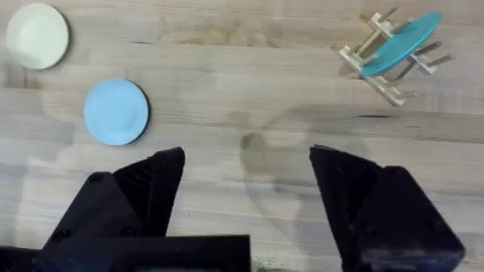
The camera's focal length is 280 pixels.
* **estimated depth of the dish rack at (390, 92):** 16.9 inches
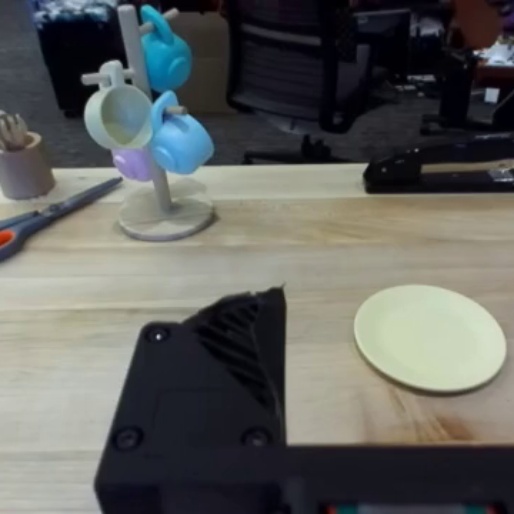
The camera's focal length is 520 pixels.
* **estimated depth of the cream plate at (429, 337):** 16.0 inches
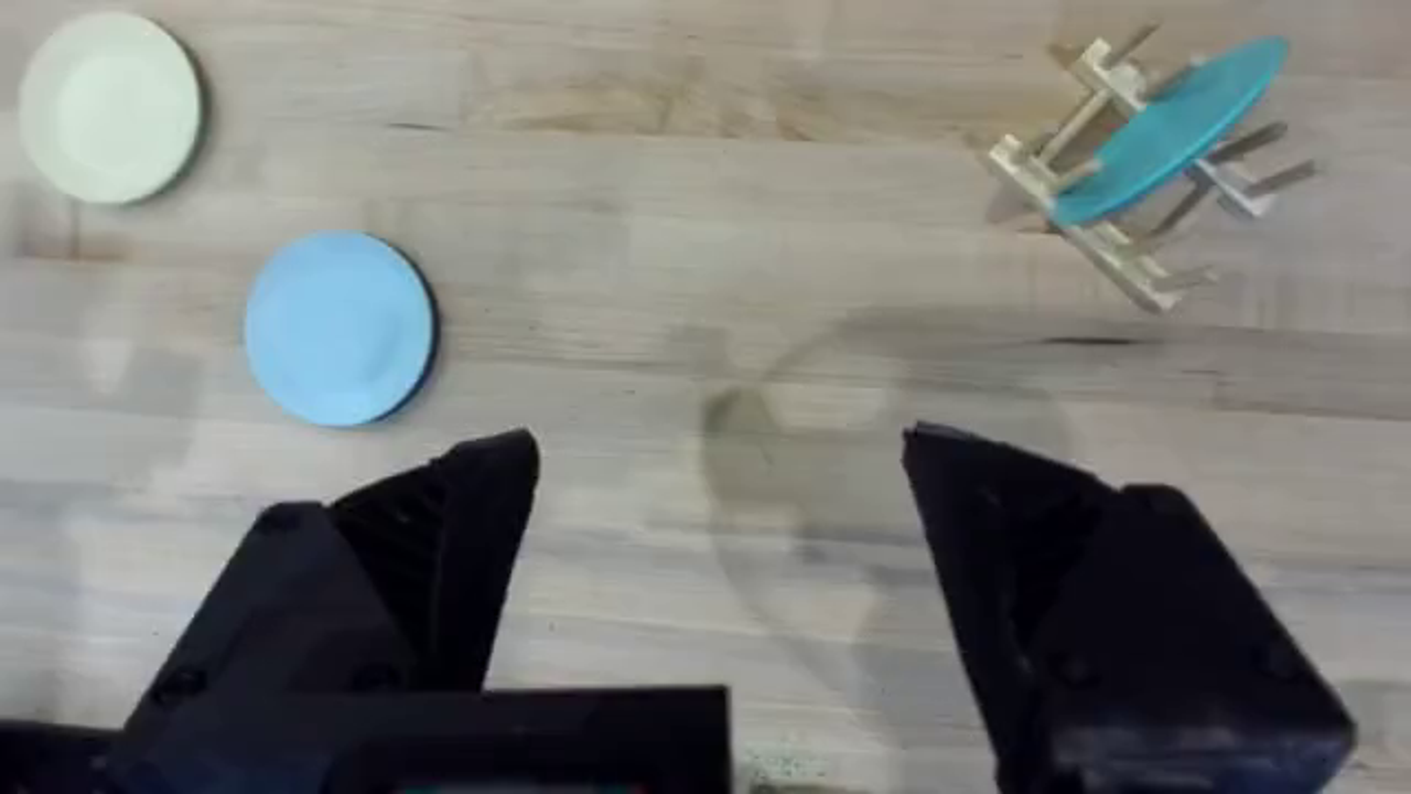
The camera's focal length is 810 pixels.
* **estimated depth of the rack at (1101, 82):** 17.1 inches
